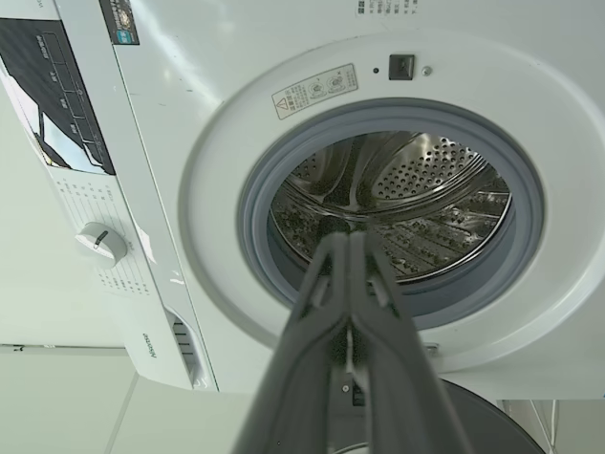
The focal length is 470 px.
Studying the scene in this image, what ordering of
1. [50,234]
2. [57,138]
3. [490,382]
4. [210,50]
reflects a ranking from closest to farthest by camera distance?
[210,50] < [57,138] < [490,382] < [50,234]

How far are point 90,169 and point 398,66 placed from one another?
1.059ft

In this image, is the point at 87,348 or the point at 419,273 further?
the point at 87,348

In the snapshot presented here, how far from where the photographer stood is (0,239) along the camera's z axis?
54.31 inches

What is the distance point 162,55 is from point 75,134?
13.4 centimetres

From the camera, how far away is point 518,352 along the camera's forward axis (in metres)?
0.61

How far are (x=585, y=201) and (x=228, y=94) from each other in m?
0.37

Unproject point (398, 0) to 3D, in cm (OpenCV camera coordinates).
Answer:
(7.2, -17.2, 35.2)

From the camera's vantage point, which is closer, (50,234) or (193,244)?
(193,244)

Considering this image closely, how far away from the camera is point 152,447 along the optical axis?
1.28 metres

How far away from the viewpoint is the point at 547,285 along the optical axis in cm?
55.0

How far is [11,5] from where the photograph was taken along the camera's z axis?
40.2 centimetres

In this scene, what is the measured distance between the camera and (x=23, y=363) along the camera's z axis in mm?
1635

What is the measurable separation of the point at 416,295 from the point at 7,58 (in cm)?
52.3

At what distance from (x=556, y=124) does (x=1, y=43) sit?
0.50 metres

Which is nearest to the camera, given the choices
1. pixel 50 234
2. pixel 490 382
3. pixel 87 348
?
pixel 490 382

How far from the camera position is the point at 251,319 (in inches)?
25.18

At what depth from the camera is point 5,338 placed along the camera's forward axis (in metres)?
1.70

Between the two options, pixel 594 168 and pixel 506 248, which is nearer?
pixel 594 168

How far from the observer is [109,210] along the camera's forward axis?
0.53m

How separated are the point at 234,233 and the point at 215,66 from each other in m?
0.20

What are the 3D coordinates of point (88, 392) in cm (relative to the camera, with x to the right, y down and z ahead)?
(-64.5, 49.8, 148.3)

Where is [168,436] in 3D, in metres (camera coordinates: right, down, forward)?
(-0.359, 0.562, 1.308)
